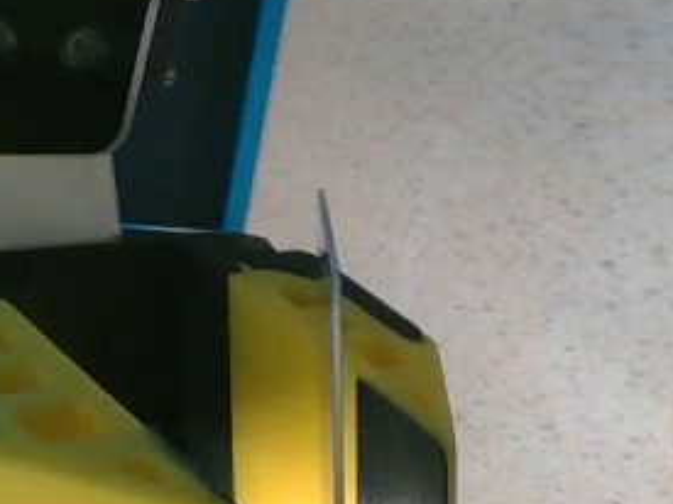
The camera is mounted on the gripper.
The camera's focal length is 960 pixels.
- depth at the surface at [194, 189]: 0.798 m
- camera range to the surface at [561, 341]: 0.402 m
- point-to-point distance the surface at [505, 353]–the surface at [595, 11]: 0.153 m
